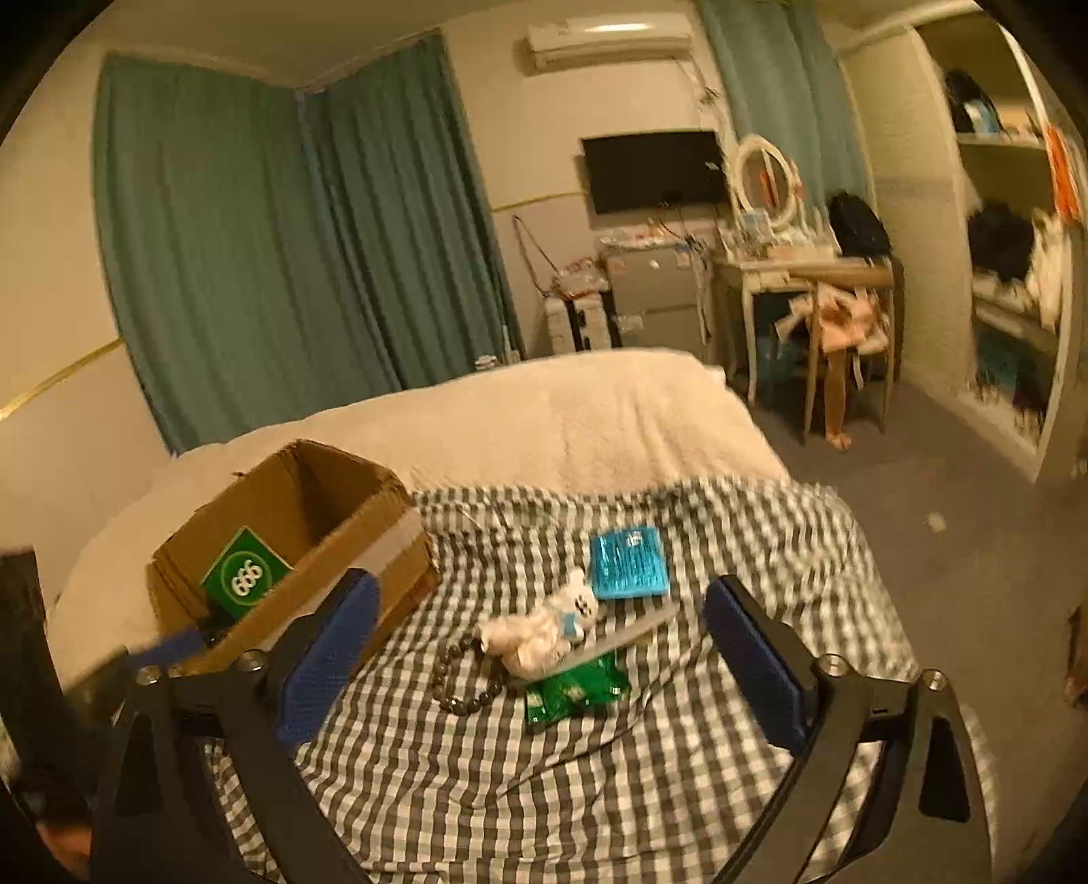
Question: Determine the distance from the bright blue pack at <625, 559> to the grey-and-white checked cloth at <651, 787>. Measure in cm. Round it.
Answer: About 22 cm

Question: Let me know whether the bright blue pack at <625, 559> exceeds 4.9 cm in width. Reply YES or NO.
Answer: YES

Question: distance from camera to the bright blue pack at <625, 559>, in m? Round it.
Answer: About 0.40 m

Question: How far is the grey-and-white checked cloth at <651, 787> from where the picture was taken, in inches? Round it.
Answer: About 8 in

